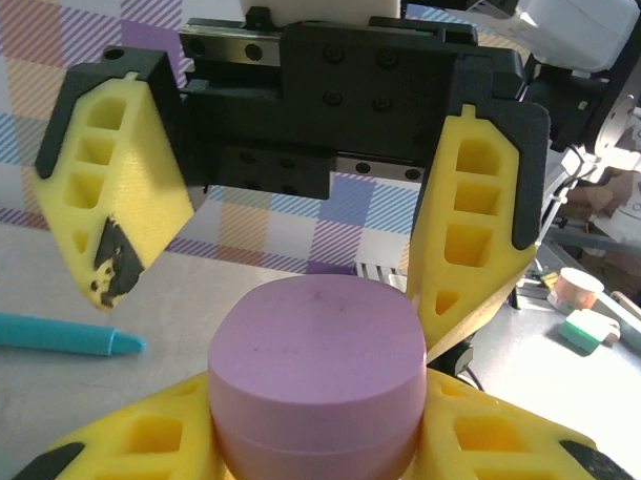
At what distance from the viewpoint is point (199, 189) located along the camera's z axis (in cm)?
16.4

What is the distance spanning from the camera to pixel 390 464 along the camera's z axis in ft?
0.222

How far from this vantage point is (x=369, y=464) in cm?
6.5

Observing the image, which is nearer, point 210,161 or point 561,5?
point 210,161

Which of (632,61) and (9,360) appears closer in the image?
(632,61)

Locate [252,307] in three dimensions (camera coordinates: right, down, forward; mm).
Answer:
(-14, 14, 83)

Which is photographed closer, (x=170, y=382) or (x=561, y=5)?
(x=561, y=5)

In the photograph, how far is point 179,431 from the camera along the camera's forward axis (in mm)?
68

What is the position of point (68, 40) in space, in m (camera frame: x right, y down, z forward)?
(-0.382, -0.303, 0.618)

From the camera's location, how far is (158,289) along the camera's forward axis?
23.83 inches

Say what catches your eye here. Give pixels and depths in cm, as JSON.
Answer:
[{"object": "teal marker", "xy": [59, 334], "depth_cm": 45.5}, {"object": "pink case", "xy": [317, 347], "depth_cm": 7.1}]

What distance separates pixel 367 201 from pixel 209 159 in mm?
595

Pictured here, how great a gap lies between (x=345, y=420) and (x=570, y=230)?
1.331 metres

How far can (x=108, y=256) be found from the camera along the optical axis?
0.355 ft

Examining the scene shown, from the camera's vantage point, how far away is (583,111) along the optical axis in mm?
367

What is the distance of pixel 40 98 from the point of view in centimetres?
65.5

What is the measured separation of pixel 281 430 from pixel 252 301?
30 millimetres

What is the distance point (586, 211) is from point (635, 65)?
1.051 m
